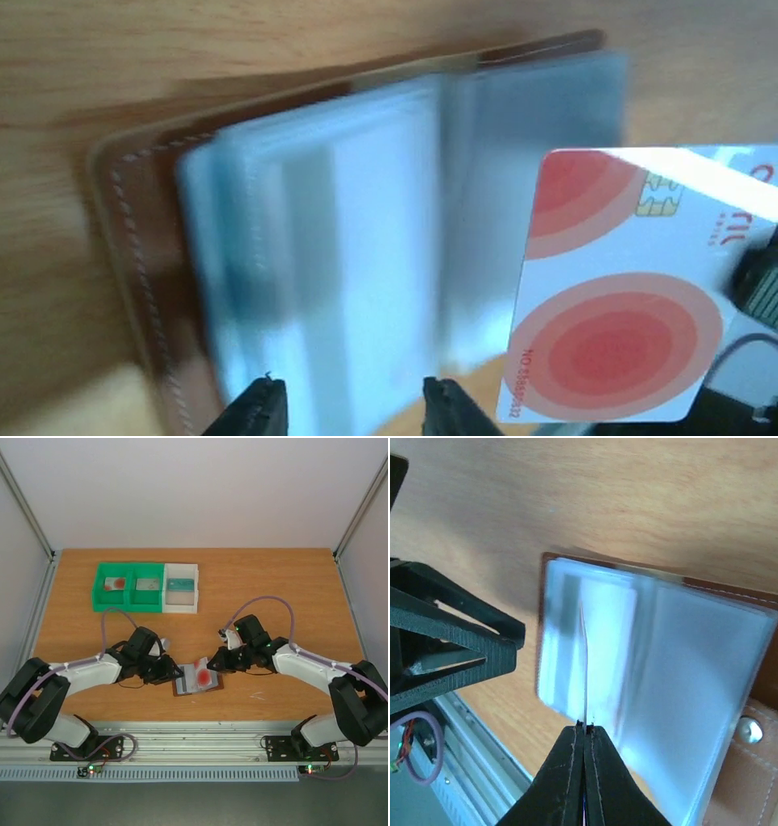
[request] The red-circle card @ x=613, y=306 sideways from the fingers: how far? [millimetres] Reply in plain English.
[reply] Just about 62 mm right.
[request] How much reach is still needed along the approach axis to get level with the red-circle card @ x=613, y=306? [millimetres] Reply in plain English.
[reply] 33 mm from the fingertips.
